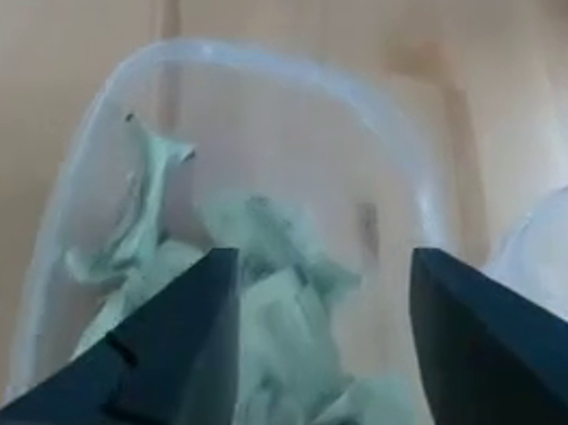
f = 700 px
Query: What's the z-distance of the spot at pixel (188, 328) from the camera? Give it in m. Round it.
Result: 0.08 m
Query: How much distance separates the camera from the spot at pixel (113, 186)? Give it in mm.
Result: 208 mm
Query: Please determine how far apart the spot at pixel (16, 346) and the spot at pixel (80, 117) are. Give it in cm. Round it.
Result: 7 cm
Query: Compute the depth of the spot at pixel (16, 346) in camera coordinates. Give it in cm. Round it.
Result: 18 cm
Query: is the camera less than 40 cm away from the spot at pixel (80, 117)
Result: yes
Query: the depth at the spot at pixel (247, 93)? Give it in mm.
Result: 240 mm
